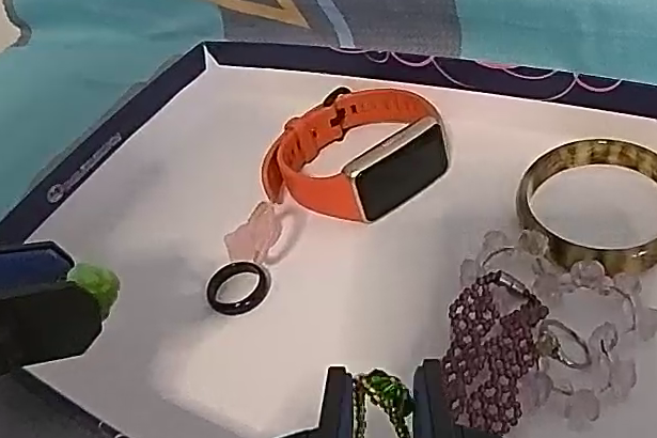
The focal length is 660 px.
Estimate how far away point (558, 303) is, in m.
0.187
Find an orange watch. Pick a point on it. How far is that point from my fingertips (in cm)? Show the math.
Where the fingertips would meet: pixel (384, 404), depth ~ 12.9 cm
Orange watch: pixel (411, 159), depth ~ 23.5 cm
Ahead = object depth - fingertip depth = 23.5 - 12.9 = 10.6 cm
Right of the fingertips ~ 1.1 cm
Down from the fingertips ~ -6.0 cm
Total distance = sqrt(ahead**2 + right**2 + down**2) = sqrt(10.6**2 + 1.1**2 + (-6.0)**2) = 12.2 cm
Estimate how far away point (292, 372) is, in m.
0.198
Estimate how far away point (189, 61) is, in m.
0.311
